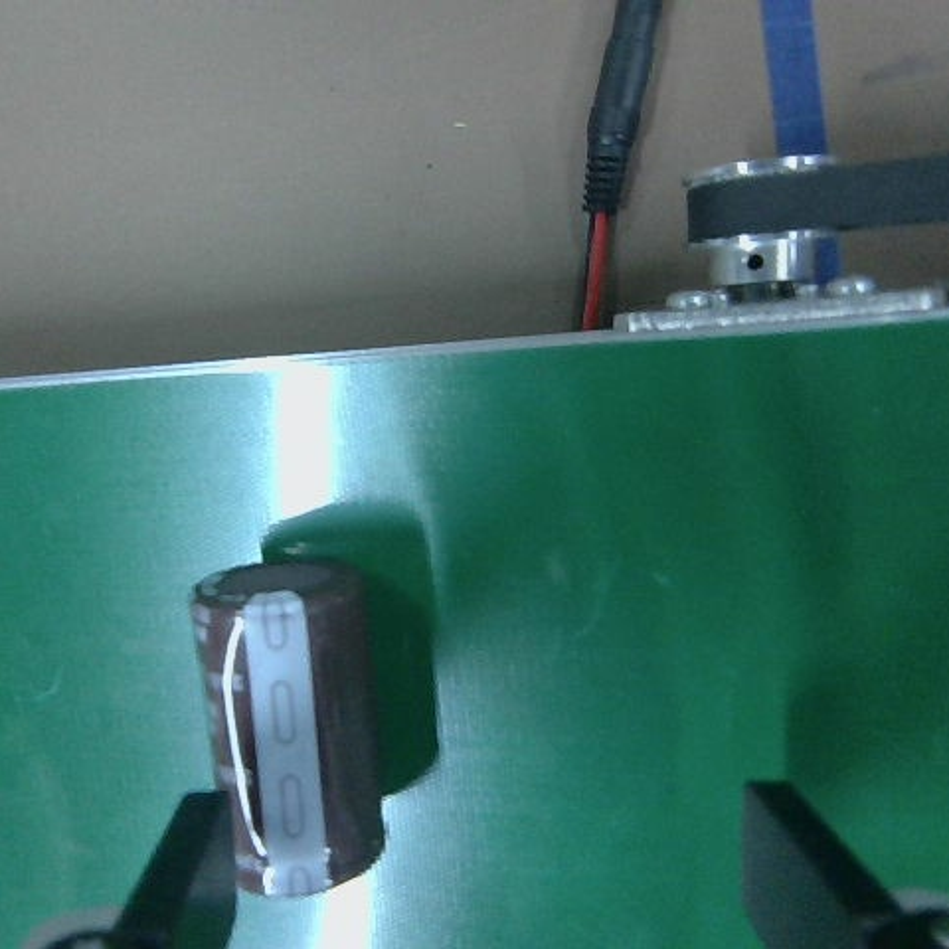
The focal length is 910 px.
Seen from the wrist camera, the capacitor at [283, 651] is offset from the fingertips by 34 mm left.
